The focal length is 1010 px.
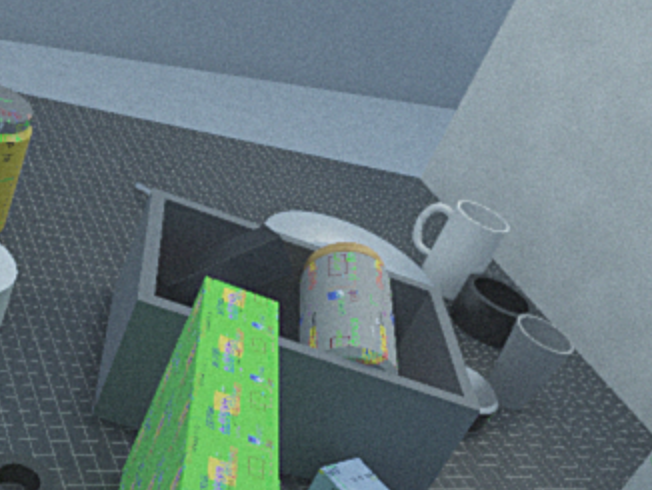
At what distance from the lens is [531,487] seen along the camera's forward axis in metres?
1.006

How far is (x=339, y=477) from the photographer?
0.812m

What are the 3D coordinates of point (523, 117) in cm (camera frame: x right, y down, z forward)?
(28.1, -18.1, 150.8)

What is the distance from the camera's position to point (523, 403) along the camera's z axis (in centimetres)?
112.6

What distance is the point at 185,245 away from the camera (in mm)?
955

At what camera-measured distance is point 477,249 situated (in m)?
1.278

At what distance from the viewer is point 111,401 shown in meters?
0.806

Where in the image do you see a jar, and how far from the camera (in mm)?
(349, 305), 858 mm

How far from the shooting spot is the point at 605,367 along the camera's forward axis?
1.316 meters

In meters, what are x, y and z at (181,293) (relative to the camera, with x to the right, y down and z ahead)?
(-0.125, 0.041, 0.862)

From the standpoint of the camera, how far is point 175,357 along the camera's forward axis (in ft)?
2.315
